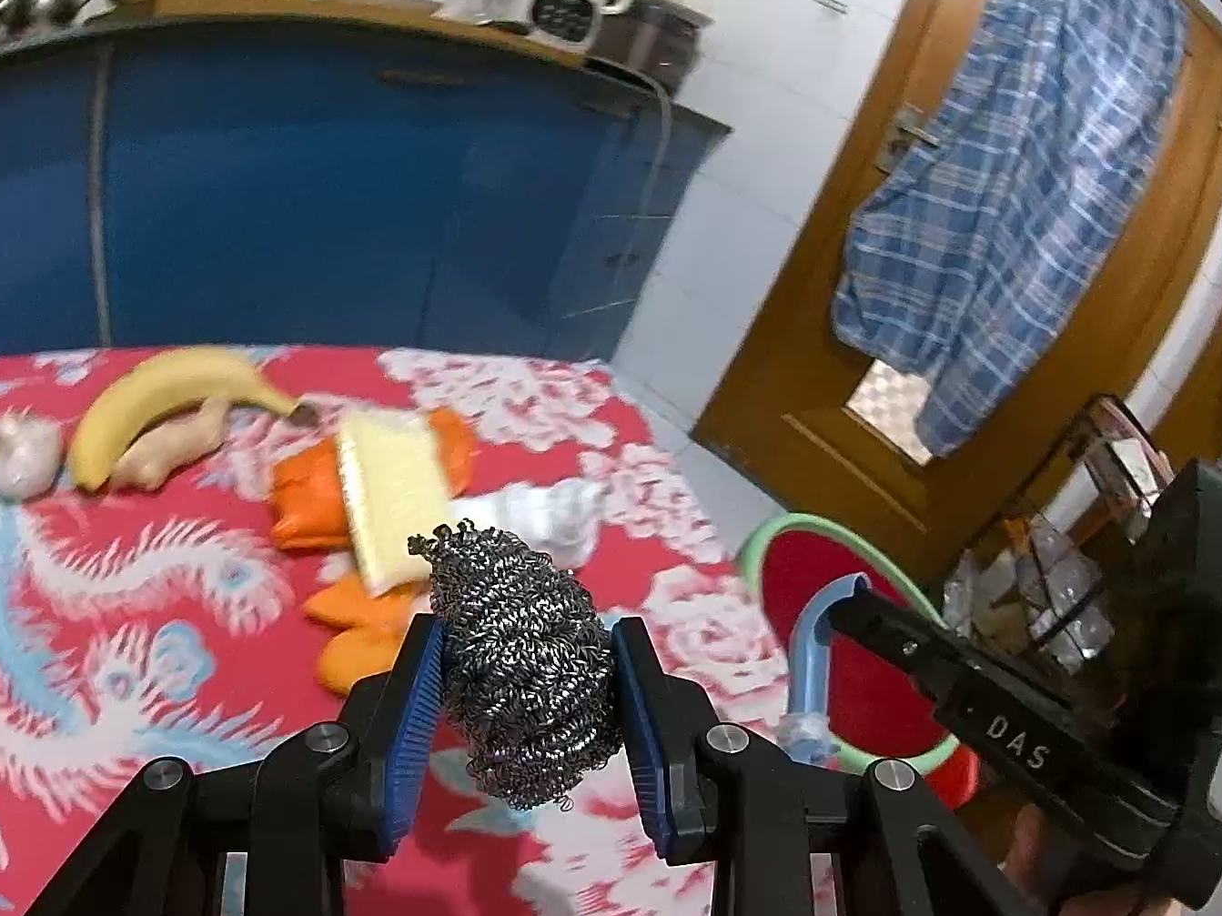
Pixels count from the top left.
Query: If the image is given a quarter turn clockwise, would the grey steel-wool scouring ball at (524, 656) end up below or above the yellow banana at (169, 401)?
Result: Below
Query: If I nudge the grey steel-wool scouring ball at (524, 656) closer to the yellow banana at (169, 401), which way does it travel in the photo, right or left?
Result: Left
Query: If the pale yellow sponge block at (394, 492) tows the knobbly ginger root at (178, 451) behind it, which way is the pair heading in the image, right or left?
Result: Right
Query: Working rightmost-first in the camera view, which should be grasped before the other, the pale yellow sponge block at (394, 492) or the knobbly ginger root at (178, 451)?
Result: The pale yellow sponge block
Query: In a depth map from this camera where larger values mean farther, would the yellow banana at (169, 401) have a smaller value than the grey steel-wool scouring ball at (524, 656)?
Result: No
